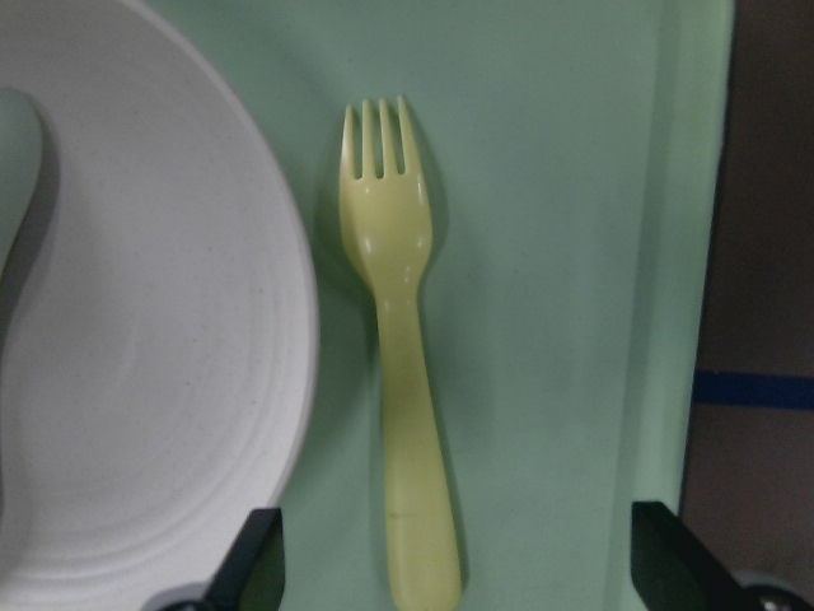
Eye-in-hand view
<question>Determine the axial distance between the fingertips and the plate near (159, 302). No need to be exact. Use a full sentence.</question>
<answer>Measured along the approach axis, the fingertips are short of the plate near (159, 302) by 2 centimetres.</answer>
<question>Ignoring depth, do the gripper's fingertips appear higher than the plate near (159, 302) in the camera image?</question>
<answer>No.</answer>
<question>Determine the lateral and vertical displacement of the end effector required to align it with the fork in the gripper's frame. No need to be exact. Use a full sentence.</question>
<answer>Relative to where the gripper currently aims, the fork lies 2 centimetres left and 8 centimetres up.</answer>
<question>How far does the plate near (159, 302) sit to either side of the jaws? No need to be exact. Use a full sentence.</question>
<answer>Measured left/right from the fingertips, the plate near (159, 302) sits 9 centimetres left.</answer>
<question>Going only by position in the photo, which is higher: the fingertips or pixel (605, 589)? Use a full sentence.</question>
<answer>The fingertips are higher in the photo.</answer>
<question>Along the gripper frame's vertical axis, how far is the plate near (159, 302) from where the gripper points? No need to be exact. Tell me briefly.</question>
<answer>Go 6 centimetres up.</answer>
